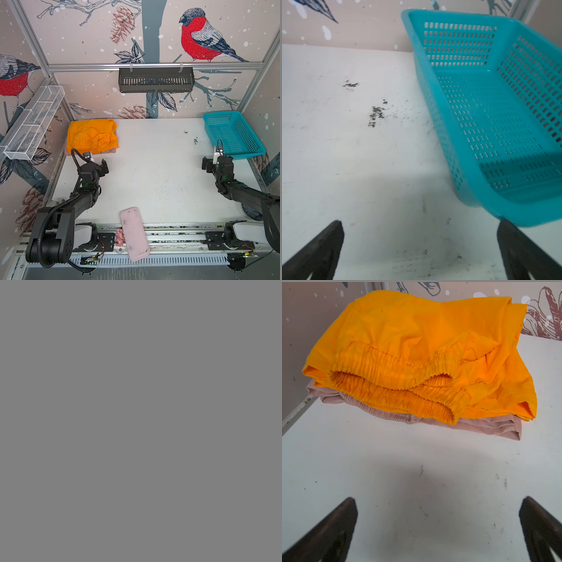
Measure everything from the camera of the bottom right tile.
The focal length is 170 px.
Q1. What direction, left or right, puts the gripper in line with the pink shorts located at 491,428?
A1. right

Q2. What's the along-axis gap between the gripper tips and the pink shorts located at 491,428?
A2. 13.1cm

